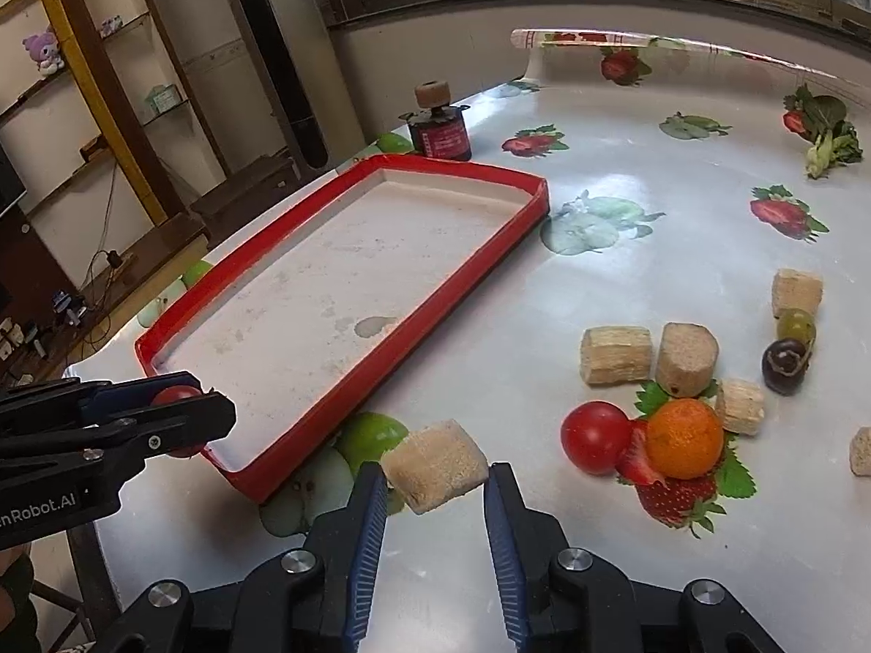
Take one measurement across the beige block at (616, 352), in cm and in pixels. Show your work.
Physical span: about 2.8 cm
Opposite edges: (616, 326), (616, 383)
Span in pixels = 383 - 326 = 57 px
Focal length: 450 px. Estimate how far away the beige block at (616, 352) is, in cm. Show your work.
Depth = focal length * physical span / span in pixels = 450 * 2.8 / 57 = 22.1 cm
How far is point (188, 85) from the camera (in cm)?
147.6
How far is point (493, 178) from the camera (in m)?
0.352
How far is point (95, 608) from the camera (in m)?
0.187
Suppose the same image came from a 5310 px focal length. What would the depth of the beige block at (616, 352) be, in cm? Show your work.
Depth = focal length * physical span / span in pixels = 5310 * 2.8 / 57 = 260.8 cm
